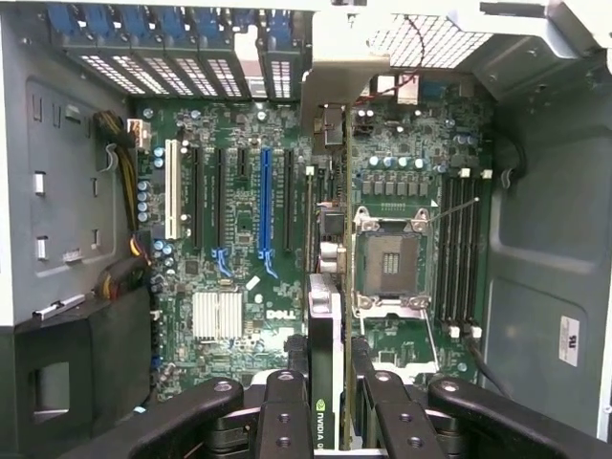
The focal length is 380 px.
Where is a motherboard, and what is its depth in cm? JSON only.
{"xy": [241, 209], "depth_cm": 34.1}
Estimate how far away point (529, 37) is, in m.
0.215
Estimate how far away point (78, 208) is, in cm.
26.1
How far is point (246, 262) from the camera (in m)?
0.344
